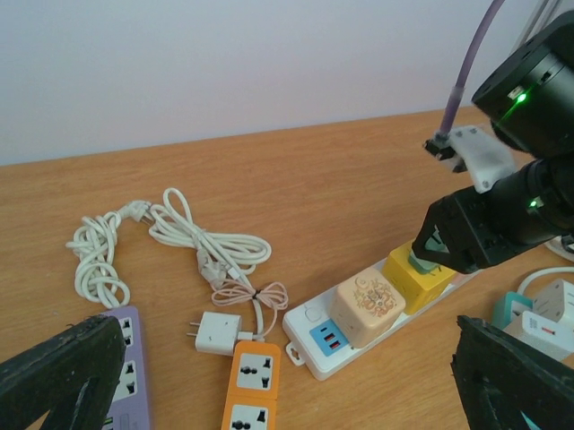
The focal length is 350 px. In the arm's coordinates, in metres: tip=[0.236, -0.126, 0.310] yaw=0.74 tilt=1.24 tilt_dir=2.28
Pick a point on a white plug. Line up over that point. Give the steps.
White plug: at (552, 302)
Spot straight below the gripper: below the picture
Gap right in the picture: about 0.322 m
Gap up in the picture: about 0.169 m
Picture right, in the arm's axes = (cos(yaw), sin(yaw)) = (cos(0.74), sin(0.74)) = (0.738, 0.674)
Picture up, in the arm's axes = (-sin(yaw), cos(yaw)) = (-0.674, 0.738)
Move = gap right * picture right + gap up * picture up = 0.322 * (0.738, 0.674) + 0.169 * (-0.674, 0.738) = (0.124, 0.342) m
New position = tip + move = (0.236, -0.126) + (0.124, 0.342) = (0.360, 0.216) m
Length of the move = sqrt(0.124^2 + 0.342^2) = 0.364 m
Lined up before the move (within 0.02 m)? 0.364 >= 0.02, so no
